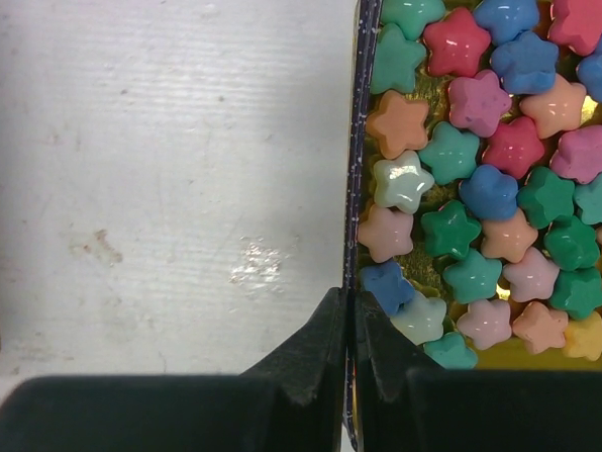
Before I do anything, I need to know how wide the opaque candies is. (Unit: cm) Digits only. 2.2
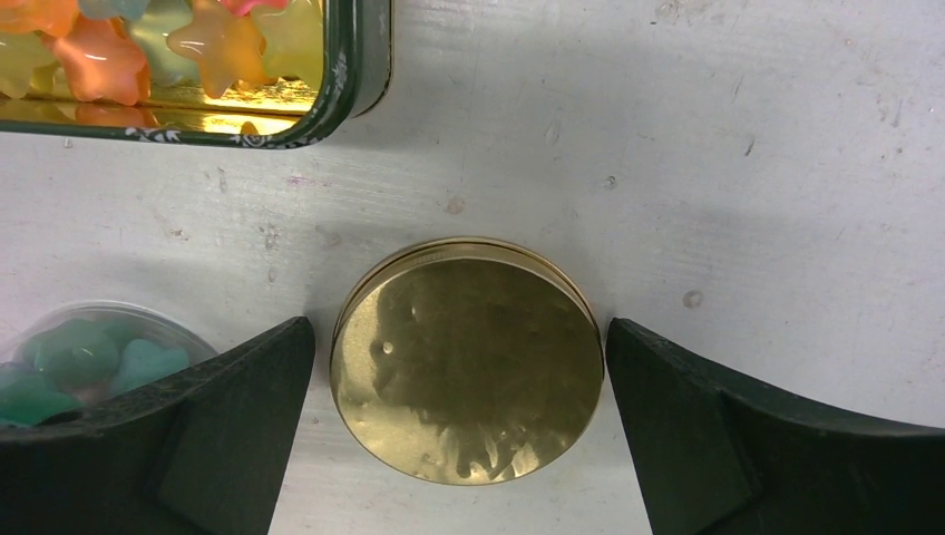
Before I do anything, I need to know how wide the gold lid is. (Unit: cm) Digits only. 8.0
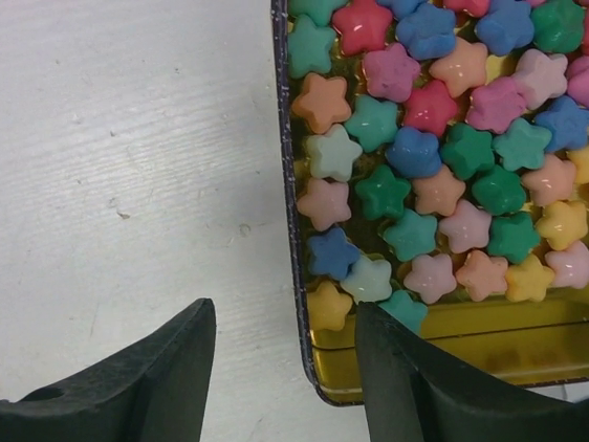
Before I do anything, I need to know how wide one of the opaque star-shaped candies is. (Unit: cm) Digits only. 2.3
